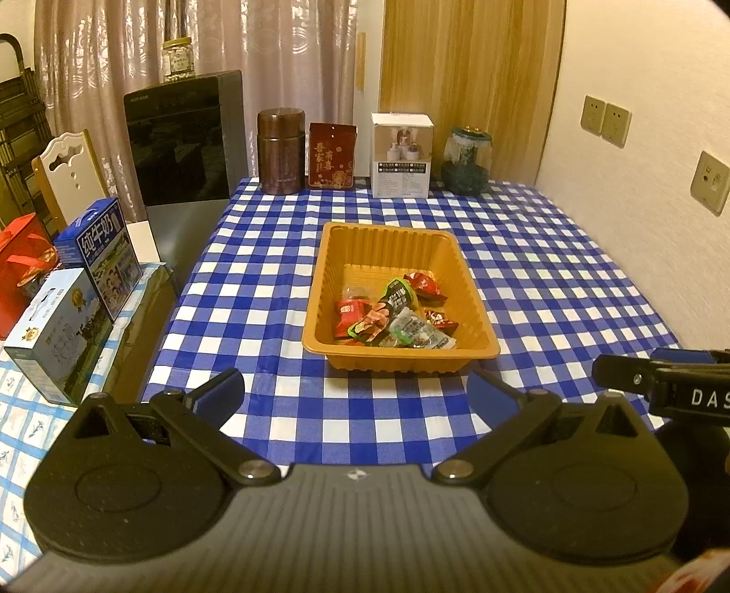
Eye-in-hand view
Input: How wide does the hand have to open to take the red box at x=332, y=156? Reply in plain English.
Output: Roughly 10.6cm.
Input: Camera distance of the white carton at x=400, y=155? Reply in plain English.
Output: Looks like 70.7cm.
Input: Say the depth of the red box at x=332, y=156. Reply in plain English.
Output: Looks like 73.6cm.
Input: Nearer to camera: the orange plastic tray at x=347, y=256, or the brown canister at x=281, y=151? Reply in plain English.
Output: The orange plastic tray, I think.
Input: What's the length of the vector from the orange plastic tray at x=347, y=256 to the red box at x=332, y=156? Reply in plain English.
Output: My estimate is 31.0cm.
